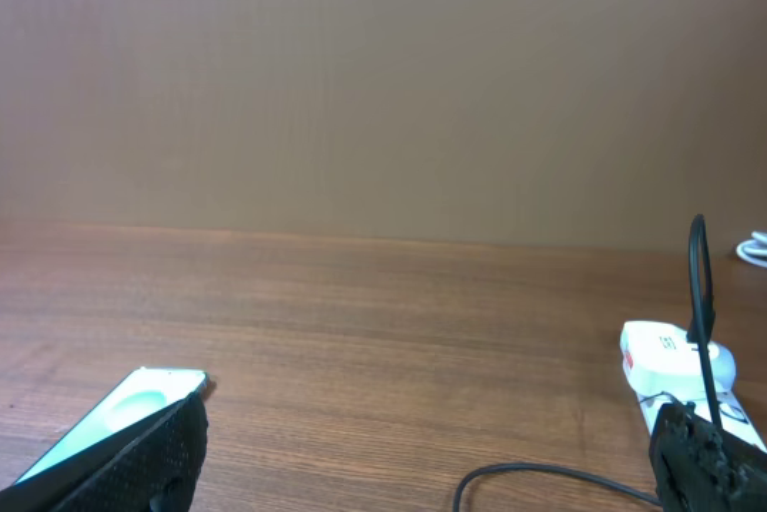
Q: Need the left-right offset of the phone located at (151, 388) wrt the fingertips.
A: Left by 0.225 m.
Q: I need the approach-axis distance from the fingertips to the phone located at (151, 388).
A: 0.217 m.
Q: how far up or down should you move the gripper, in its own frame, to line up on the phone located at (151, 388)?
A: Down by 0.180 m.
